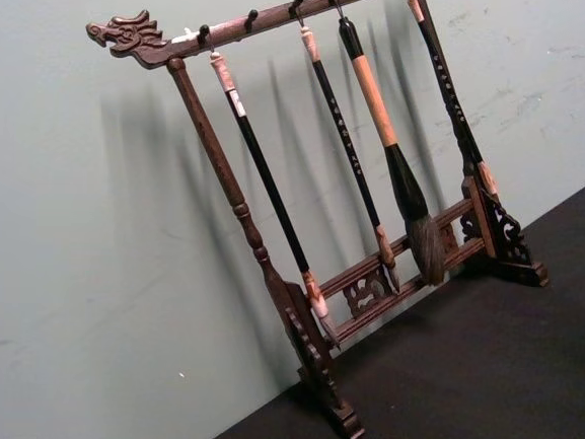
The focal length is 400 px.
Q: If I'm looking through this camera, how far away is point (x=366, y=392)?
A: Roughly 32.4 cm from the viewpoint.
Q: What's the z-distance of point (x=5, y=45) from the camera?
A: Depth: 29.7 cm.
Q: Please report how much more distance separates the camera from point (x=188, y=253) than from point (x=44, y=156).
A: I'd say 5.3 cm.
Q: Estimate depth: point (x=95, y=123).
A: Roughly 32.7 cm.
